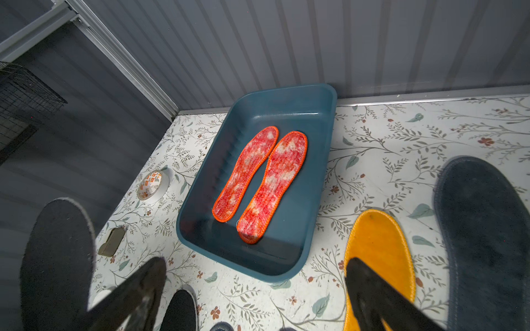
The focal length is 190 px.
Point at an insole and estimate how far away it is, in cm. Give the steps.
Position in the image: (288, 155)
Edges: (242, 239), (301, 132)
Size in pixels = √((301 - 242)² + (239 - 132)²) = 122 px
Real size ≈ 23.9 cm
Depth = focal length × real size / size in pixels = 190 × 23.9 / 122 = 37.2 cm
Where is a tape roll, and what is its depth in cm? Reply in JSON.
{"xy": [153, 186], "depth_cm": 53.9}
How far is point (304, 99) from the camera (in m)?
0.41
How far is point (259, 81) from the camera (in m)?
0.50
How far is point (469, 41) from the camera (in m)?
0.28
